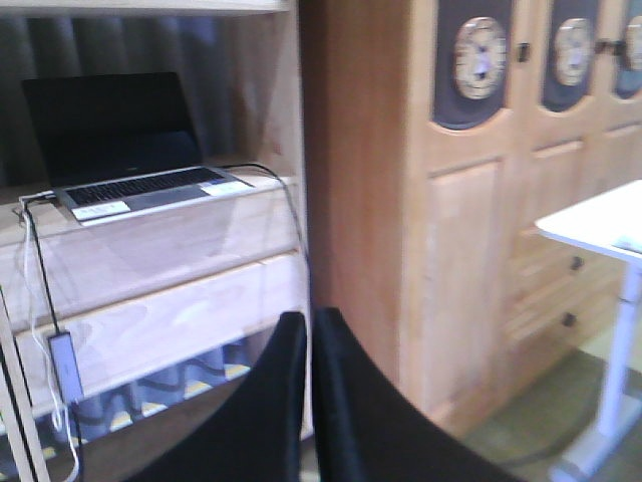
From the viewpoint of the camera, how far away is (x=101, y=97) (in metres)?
1.03

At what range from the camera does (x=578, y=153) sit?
1413mm

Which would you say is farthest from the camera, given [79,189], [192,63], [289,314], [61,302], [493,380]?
[493,380]

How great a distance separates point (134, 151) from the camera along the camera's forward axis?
3.408ft

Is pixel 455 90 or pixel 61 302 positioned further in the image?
pixel 455 90

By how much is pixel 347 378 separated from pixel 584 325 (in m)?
1.93

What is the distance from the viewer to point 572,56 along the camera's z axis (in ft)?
4.17

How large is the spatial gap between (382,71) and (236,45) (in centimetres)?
38.3

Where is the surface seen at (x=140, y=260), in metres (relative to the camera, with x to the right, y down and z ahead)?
(-0.307, 0.072, 0.909)

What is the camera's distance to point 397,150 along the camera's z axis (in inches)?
39.49

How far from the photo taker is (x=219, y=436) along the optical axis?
0.07 metres

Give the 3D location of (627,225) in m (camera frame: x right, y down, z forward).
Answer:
(0.635, 0.009, 1.004)

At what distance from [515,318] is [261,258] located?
79.3 cm

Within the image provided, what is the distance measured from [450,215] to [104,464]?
996 millimetres

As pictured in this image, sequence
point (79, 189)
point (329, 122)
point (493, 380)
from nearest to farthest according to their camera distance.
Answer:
1. point (79, 189)
2. point (329, 122)
3. point (493, 380)

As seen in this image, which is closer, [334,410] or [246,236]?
[334,410]

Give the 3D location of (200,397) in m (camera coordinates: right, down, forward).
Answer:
(-0.307, 0.494, 1.405)

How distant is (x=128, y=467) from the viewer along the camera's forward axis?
1179mm

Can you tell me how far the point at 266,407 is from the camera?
7.7cm

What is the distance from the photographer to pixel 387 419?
2.90 inches

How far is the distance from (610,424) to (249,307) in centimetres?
101.6

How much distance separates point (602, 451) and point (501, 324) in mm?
393

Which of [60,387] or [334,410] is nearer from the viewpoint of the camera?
[334,410]
